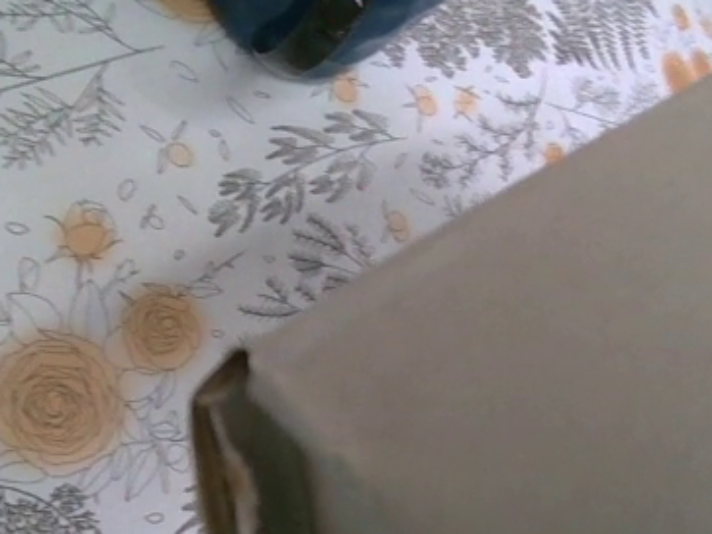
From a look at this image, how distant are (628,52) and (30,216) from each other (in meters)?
0.398

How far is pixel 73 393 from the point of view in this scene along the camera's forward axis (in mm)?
230

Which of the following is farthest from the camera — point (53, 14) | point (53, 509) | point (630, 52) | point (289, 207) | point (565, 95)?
point (630, 52)

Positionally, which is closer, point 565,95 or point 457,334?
point 457,334

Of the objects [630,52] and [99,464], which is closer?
[99,464]

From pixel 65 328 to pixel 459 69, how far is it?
23.9 centimetres

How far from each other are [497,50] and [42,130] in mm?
249

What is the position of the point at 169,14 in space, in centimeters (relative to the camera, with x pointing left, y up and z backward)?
(6.9, 9.2, -29.3)

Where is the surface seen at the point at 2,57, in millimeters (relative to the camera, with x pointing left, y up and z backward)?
(112, 66, -249)

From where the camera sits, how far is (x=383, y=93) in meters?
0.351

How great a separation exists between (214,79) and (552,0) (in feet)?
0.813

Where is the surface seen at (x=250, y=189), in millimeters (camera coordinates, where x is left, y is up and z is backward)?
(40, 28, -292)

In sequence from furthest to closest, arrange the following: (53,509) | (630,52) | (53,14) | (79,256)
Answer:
(630,52), (53,14), (79,256), (53,509)

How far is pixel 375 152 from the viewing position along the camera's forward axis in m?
0.337

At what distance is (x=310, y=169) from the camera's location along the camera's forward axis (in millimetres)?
313

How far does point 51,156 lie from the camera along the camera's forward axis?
0.817 feet

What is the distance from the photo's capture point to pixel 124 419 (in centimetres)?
23.7

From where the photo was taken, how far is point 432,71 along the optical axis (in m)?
0.376

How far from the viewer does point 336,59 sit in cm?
30.6

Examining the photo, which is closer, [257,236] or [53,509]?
[53,509]

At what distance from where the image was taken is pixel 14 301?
22.8cm

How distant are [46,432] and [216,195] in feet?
0.343
